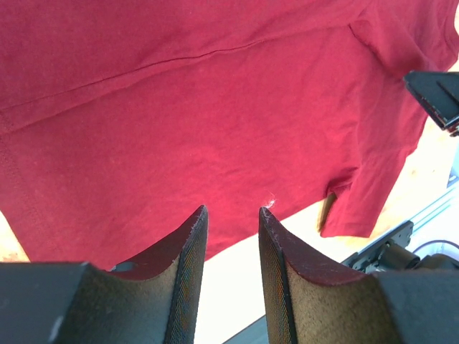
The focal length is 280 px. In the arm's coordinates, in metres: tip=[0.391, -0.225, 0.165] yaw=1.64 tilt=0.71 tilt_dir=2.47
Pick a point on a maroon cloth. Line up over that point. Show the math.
Maroon cloth: at (147, 109)
Going straight down, the gripper lands at: (154, 146)
Offset right in the picture ≈ -0.004 m
Offset up in the picture ≈ 0.037 m
Picture right, in the arm's axes = (cos(yaw), sin(yaw)) = (cos(1.64), sin(1.64)) = (-0.069, 0.998)
Picture up, in the arm's axes = (-sin(yaw), cos(yaw)) = (-0.998, -0.069)
Move = offset right × picture right + offset up × picture up = -0.004 × (-0.069, 0.998) + 0.037 × (-0.998, -0.069) = (-0.037, -0.007) m
New position = tip + move = (0.391, -0.225) + (-0.037, -0.007) = (0.354, -0.232) m
Length of the move = √((-0.037)² + (-0.007)²) = 0.038 m
Lined up already (within 0.02 m)? 0.038 ≥ 0.02, so no
